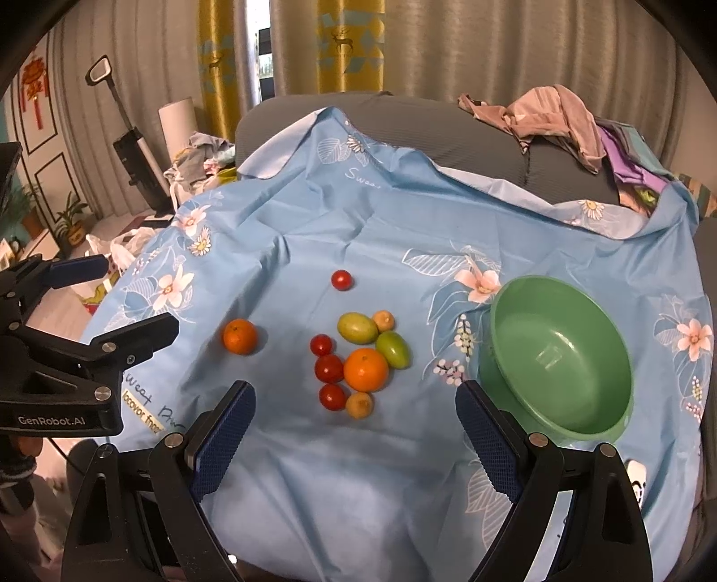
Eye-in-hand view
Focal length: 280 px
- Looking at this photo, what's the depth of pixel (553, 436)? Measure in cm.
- 17.2 centimetres.
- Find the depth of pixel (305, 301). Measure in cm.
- 36.1 centimetres.
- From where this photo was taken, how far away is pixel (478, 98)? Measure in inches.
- 27.4 inches.
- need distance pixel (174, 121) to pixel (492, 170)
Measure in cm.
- 117.6 centimetres.
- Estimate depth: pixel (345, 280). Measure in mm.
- 361 millimetres.
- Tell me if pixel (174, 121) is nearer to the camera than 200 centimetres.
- Yes.
